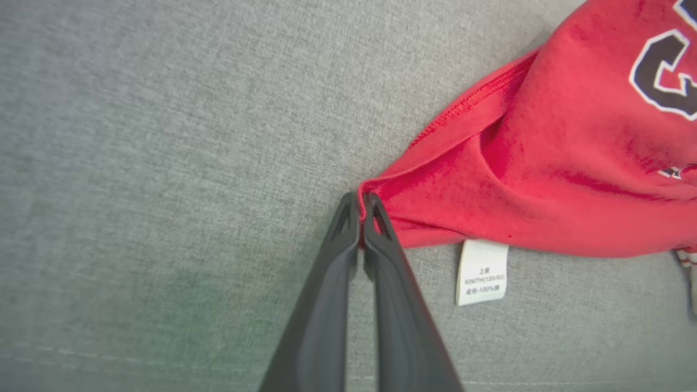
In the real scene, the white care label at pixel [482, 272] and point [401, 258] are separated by 7 centimetres, point to point.
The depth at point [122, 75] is 8 centimetres.
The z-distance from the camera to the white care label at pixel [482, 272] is 12 centimetres.
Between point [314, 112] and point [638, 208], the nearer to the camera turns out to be point [314, 112].
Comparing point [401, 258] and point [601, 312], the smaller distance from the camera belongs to point [401, 258].
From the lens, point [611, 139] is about 13 centimetres away.
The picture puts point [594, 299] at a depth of 15 centimetres.
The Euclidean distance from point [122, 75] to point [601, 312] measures 26 centimetres.
